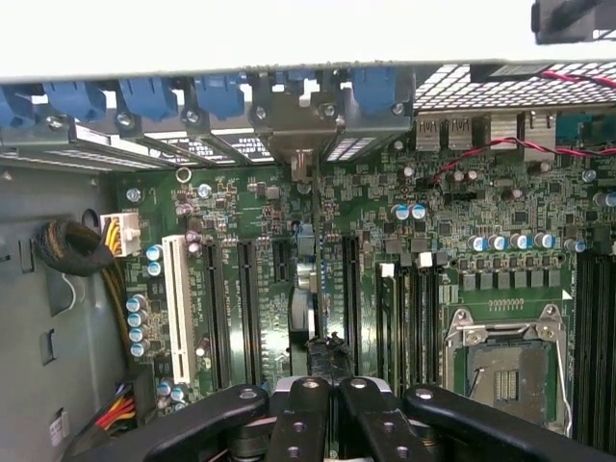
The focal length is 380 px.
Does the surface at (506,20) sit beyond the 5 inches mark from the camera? No.
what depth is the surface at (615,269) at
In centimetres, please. 22.7
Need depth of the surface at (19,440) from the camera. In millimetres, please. 151
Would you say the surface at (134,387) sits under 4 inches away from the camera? No.
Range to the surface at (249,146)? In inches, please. 6.3
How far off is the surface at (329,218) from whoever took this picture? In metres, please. 0.224
